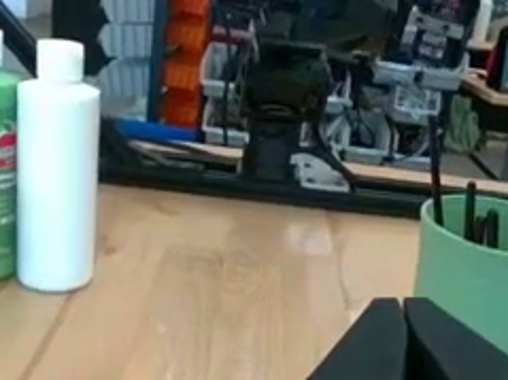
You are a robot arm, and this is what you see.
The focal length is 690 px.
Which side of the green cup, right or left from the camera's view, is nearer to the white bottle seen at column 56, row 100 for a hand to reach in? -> left
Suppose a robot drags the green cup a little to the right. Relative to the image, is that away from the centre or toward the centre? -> away from the centre
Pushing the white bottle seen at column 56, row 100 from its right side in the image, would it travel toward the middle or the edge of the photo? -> the edge
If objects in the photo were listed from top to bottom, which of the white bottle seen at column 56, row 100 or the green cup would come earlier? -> the white bottle
